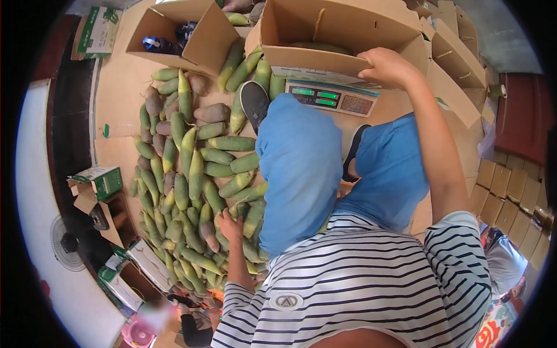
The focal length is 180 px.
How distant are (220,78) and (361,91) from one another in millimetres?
521

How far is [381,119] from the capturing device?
2.035 feet

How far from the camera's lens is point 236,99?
1.950 ft

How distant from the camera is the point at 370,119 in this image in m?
0.635

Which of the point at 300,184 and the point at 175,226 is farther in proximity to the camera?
the point at 175,226

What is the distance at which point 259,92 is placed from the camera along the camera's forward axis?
54.8 centimetres

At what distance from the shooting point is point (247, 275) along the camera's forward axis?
44.3cm

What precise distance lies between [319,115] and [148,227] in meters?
0.965

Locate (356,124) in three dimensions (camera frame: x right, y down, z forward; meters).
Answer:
(0.264, -0.180, 0.646)

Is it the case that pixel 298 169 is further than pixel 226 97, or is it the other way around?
pixel 226 97

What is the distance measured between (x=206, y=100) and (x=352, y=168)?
2.070 feet

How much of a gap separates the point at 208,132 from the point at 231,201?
12.09 inches

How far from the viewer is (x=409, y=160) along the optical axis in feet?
0.985

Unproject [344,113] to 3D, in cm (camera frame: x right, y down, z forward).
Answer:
(21.7, -22.0, 64.5)

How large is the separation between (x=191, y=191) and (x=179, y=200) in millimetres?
91

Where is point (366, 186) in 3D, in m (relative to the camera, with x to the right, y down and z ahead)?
(0.192, 0.041, 0.408)

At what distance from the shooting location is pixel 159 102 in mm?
579

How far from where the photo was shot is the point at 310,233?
34.0cm

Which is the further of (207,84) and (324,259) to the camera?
(207,84)

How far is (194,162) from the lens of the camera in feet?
2.012

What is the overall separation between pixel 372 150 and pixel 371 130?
0.327 ft
